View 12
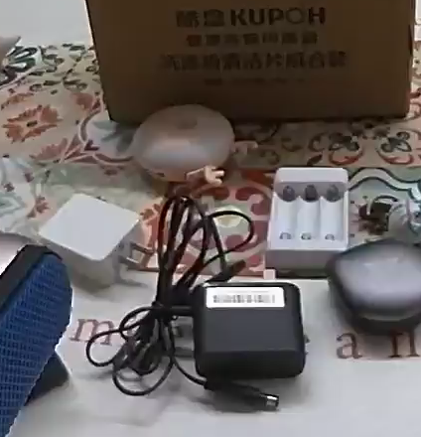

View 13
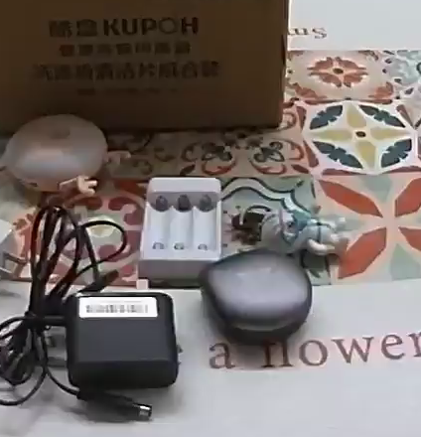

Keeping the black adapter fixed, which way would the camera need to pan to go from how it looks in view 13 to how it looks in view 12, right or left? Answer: left
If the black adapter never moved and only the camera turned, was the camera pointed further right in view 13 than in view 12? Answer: yes
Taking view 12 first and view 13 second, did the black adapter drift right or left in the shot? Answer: left
